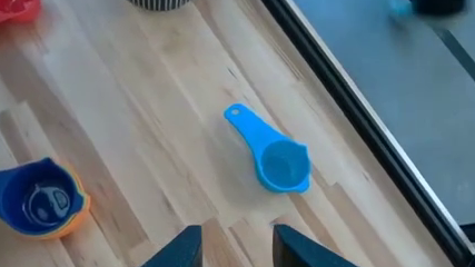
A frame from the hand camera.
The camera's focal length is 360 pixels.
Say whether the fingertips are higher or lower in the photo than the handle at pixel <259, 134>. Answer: Lower
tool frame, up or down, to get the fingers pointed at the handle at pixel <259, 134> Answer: Down
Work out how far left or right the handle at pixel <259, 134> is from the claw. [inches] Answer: Right by 2.1 in
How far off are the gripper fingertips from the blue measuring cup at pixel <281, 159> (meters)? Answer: ~0.361 m
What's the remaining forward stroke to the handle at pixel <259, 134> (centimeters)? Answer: ~34.6 cm
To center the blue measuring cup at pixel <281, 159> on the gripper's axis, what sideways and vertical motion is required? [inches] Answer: Right by 3.2 in, then down by 3.3 in
